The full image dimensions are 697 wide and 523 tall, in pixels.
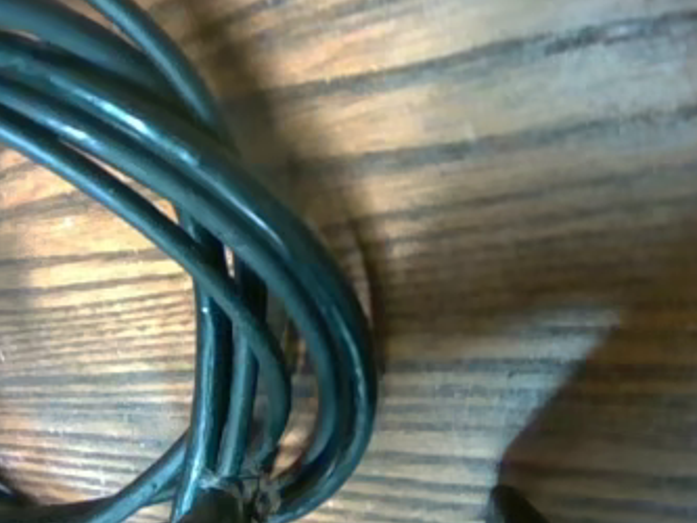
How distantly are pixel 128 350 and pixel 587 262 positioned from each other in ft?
0.279

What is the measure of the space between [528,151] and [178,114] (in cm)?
4.0

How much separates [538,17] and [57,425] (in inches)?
5.16

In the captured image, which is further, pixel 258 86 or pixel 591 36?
pixel 258 86

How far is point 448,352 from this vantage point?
90 mm

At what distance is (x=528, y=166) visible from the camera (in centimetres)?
7.5

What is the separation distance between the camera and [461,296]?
8.6cm

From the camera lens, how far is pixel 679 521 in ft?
0.273

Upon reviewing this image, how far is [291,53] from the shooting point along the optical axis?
0.084 meters

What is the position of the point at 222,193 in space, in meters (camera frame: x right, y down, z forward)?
(-0.014, -0.008, 0.079)

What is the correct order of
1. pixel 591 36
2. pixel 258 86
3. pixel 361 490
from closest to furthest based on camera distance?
pixel 591 36 → pixel 258 86 → pixel 361 490

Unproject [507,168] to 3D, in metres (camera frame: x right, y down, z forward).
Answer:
(0.018, -0.011, 0.076)

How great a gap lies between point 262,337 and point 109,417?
0.062 meters

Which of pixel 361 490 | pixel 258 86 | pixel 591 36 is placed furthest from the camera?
pixel 361 490

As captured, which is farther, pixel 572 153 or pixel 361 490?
pixel 361 490

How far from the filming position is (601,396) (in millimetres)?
82

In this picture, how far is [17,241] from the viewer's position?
0.422 ft

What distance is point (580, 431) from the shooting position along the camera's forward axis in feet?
0.279

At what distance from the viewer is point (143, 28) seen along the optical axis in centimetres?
8.1

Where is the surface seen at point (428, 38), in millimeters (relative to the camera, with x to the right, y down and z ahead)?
(9, -25, 75)

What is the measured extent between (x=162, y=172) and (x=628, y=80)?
0.051 metres
